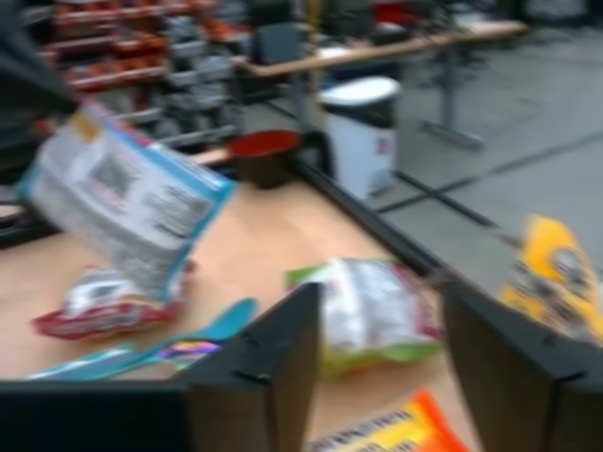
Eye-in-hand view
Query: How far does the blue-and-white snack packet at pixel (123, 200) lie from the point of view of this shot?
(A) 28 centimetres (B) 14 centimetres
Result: (A)
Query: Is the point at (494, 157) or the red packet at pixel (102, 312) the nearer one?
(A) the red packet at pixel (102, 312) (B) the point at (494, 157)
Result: (A)
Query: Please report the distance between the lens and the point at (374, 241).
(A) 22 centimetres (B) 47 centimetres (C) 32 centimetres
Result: (B)
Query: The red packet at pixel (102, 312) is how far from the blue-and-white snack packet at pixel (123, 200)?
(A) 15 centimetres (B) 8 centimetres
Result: (A)
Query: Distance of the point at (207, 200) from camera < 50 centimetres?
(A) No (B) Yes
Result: (B)
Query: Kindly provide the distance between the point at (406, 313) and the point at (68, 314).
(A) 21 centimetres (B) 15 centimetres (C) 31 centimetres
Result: (C)
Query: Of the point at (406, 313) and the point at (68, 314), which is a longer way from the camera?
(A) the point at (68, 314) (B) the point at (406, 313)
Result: (A)
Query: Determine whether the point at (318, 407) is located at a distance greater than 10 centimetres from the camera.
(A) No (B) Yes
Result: (B)
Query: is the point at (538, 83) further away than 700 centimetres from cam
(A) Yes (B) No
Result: (B)
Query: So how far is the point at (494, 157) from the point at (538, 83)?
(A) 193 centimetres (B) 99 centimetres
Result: (A)
